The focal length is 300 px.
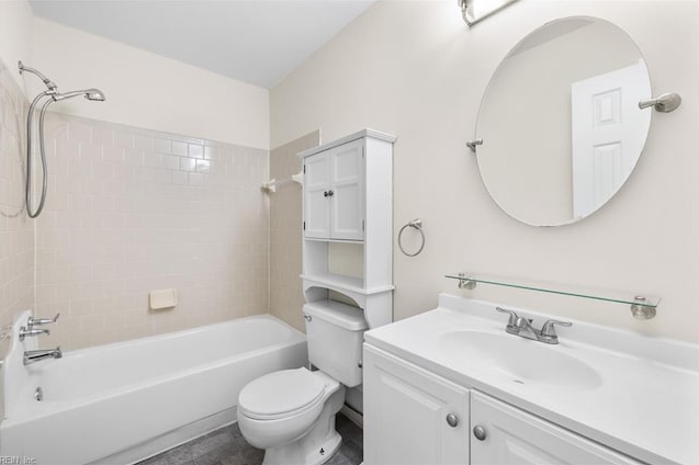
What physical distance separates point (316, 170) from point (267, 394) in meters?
1.29

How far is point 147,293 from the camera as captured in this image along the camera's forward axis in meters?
2.29

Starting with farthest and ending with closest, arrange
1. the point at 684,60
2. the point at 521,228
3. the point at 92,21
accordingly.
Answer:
the point at 92,21
the point at 521,228
the point at 684,60

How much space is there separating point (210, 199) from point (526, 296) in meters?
2.42

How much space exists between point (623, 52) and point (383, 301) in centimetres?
136

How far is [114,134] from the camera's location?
84.3 inches

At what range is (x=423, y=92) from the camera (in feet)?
4.98

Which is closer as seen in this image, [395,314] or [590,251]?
[590,251]

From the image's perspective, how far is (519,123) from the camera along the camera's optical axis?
118 cm

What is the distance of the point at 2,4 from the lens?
1.37 m

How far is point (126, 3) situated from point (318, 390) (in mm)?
2504

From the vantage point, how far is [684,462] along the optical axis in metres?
0.52

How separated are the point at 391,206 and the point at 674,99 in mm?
1098

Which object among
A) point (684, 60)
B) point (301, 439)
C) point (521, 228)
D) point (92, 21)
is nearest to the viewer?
point (684, 60)

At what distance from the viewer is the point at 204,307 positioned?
2.53 m

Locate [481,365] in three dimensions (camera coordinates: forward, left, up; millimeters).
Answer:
(1102, -491, -496)

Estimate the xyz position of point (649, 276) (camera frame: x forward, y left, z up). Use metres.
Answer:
(0.91, -0.92, -0.14)

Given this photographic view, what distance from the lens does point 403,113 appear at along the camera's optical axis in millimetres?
1615

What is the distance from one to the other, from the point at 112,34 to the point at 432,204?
97.2 inches

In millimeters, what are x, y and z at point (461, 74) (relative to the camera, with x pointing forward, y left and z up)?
(1356, -514, 728)

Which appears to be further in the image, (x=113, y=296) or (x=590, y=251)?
(x=113, y=296)

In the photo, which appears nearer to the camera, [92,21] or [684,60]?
[684,60]

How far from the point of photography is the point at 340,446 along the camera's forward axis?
5.68ft
